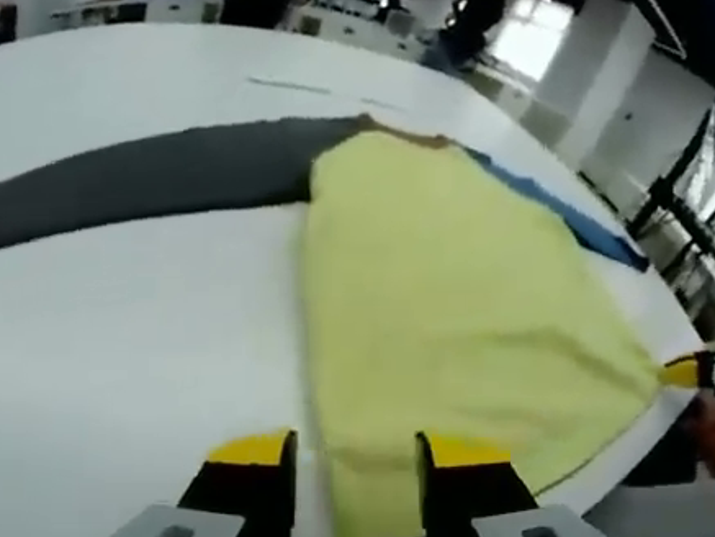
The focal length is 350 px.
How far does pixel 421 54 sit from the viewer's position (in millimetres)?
2245

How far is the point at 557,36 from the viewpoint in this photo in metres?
3.551

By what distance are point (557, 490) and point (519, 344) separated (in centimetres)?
10.6

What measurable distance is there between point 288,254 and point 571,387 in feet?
0.734

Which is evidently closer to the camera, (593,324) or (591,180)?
(593,324)

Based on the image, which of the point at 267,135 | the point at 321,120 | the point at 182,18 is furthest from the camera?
the point at 182,18

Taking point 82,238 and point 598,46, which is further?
point 598,46

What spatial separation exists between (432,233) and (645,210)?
82.6cm

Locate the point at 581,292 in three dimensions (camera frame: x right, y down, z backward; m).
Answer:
(0.232, 0.022, -0.306)

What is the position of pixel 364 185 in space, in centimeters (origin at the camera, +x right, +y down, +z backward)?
(0.6, -7.1, -29.5)

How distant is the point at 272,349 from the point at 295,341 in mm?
13

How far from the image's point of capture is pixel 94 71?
1.213 feet

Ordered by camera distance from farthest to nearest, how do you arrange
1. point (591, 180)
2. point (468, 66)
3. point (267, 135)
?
point (591, 180), point (468, 66), point (267, 135)

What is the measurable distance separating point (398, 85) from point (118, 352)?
28.35 inches

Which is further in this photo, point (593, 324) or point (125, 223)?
point (593, 324)

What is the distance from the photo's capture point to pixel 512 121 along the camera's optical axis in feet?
2.865

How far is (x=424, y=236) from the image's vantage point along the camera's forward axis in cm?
27.1

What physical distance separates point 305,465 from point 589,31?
531.2cm

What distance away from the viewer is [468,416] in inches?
6.65

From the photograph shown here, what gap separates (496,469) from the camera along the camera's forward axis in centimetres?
7.8

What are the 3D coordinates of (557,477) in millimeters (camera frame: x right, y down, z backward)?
(121, 123, -156)

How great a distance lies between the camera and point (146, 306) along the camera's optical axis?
0.159 m

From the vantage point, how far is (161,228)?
20.0 centimetres
